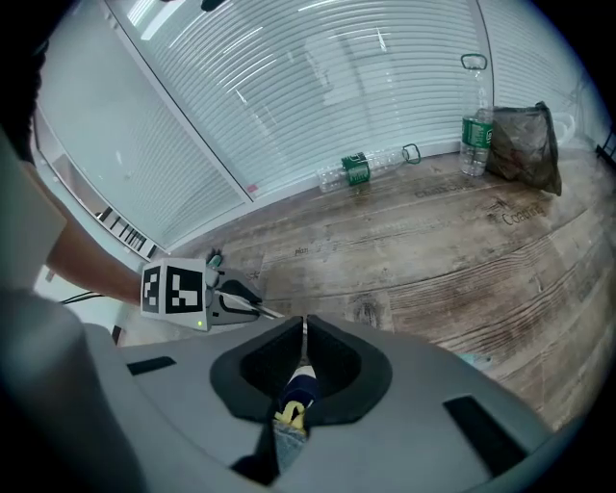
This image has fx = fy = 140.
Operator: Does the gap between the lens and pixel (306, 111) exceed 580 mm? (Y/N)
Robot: N.
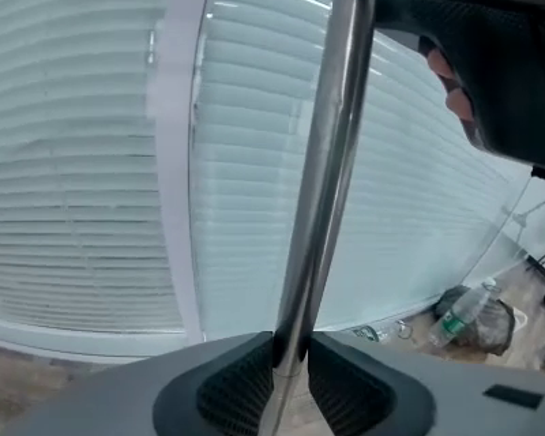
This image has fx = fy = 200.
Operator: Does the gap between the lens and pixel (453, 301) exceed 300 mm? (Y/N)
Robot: Y.
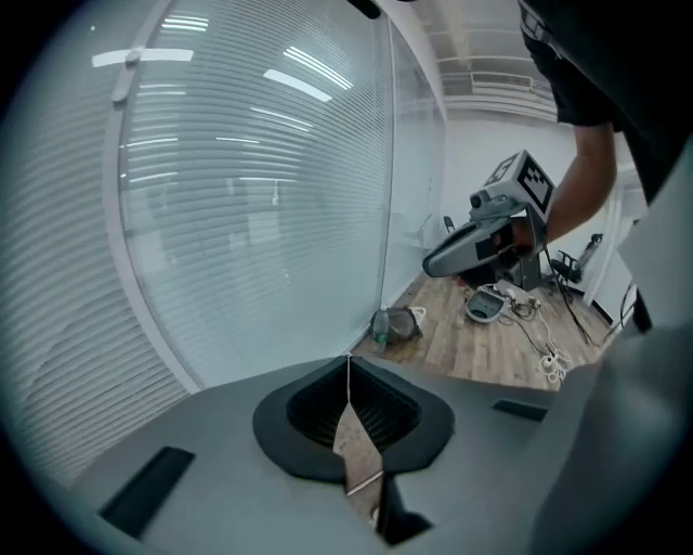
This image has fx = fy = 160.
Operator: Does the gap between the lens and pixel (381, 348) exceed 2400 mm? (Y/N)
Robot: N.
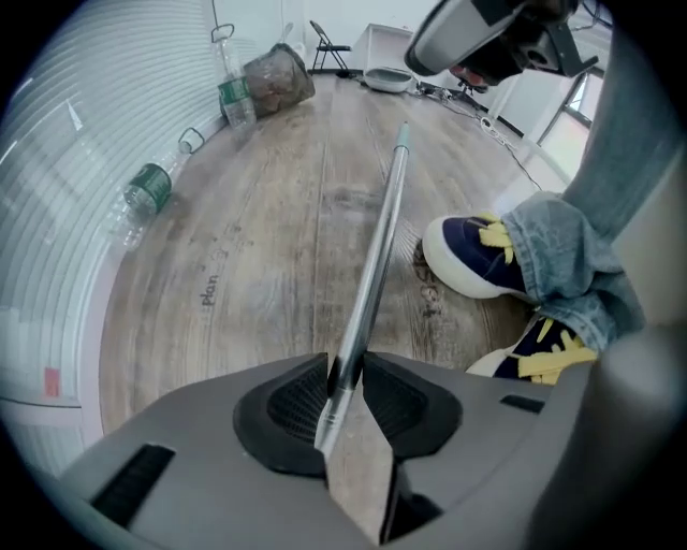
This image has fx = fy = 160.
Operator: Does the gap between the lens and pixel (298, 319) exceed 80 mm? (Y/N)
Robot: Y.
